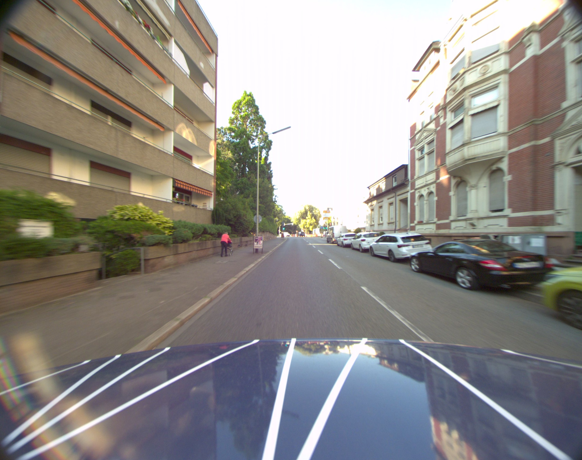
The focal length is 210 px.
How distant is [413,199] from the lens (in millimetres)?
17862

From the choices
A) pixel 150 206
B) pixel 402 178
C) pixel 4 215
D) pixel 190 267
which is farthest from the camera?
pixel 402 178

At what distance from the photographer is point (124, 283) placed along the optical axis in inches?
254

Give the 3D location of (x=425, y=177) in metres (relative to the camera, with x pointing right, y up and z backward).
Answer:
(10.52, 4.05, -16.28)

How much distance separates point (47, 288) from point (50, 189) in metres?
4.90

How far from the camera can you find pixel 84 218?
8.11 metres

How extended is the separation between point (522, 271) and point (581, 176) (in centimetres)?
685

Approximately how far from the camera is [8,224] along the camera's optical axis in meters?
4.03

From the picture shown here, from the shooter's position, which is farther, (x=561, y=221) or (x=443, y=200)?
(x=443, y=200)

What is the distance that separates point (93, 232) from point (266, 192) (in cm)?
2971

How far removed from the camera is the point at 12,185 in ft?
20.8

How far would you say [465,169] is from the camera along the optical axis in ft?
36.5

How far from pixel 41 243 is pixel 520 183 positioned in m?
16.2

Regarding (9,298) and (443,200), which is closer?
(9,298)

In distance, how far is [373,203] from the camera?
88.6 ft

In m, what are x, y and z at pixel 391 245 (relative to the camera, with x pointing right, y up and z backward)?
(5.28, -0.82, -10.89)

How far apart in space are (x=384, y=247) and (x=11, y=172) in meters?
15.6

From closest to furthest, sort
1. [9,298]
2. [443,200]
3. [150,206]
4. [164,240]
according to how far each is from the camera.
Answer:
[9,298]
[164,240]
[150,206]
[443,200]

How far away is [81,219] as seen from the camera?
7996 mm

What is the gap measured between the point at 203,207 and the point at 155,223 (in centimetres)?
852

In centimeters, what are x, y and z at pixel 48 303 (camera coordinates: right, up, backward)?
(-491, -150, -431)

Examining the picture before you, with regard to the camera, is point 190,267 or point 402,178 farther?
point 402,178

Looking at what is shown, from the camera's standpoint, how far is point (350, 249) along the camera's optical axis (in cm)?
1948
